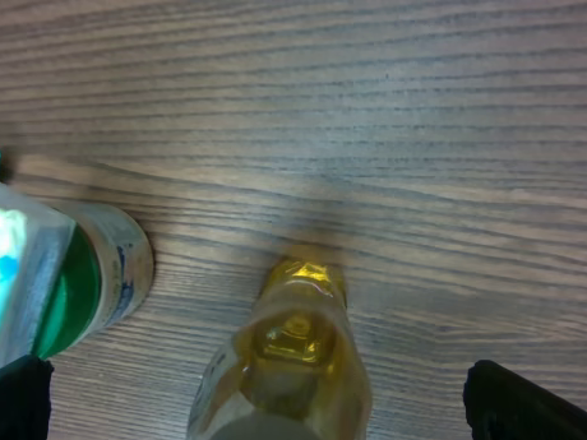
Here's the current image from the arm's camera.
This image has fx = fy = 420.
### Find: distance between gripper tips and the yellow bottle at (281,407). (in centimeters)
~1.1 cm

